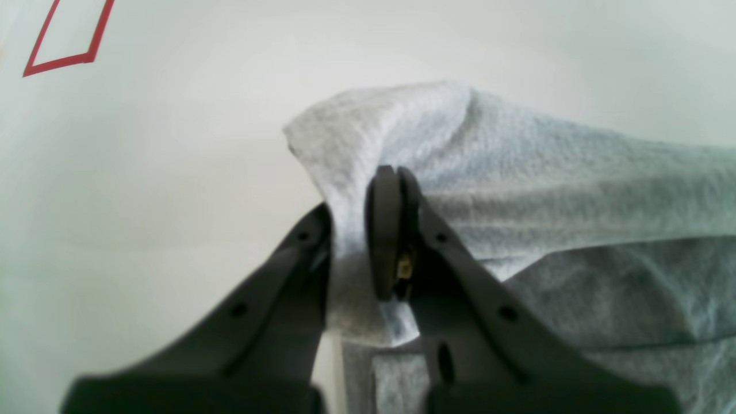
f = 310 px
what depth is the point at (662, 110) at
A rough figure will do.
Approx. 0.18 m

Is the point at (168, 85) in excess of 0.6 m from the lens?
No

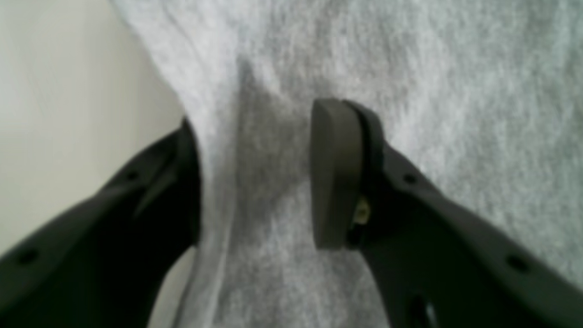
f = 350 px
what depth is the point at (532, 13) at
A rough figure will do.
Approx. 0.16 m

Is the point at (127, 108) in excess of 0.08 m from the lens?
Yes

